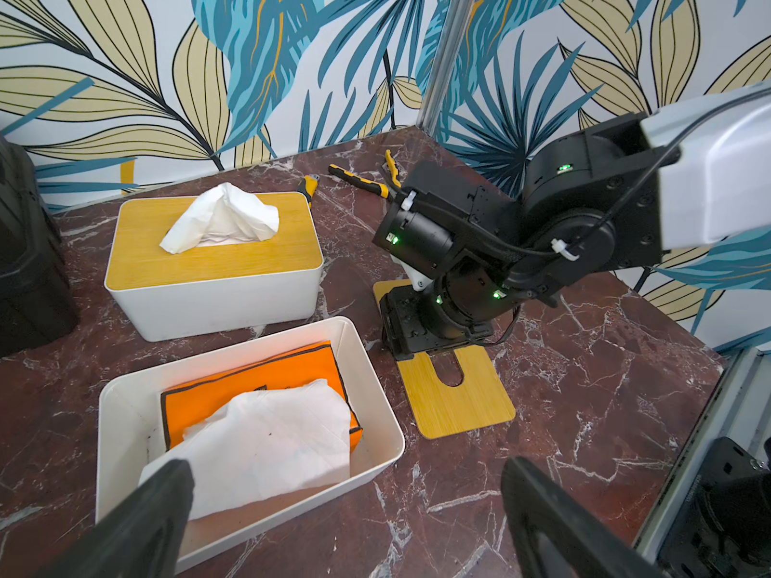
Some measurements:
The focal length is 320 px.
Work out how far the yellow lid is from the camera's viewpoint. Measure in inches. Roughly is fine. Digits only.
13
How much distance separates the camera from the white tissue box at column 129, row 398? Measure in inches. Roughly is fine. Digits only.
10
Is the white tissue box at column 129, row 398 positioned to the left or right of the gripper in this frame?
left
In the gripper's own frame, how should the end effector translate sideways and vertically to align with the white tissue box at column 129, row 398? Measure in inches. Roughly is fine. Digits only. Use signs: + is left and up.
[7, -4]
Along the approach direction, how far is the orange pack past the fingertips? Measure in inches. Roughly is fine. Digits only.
5
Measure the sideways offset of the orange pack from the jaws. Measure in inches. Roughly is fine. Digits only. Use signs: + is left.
5
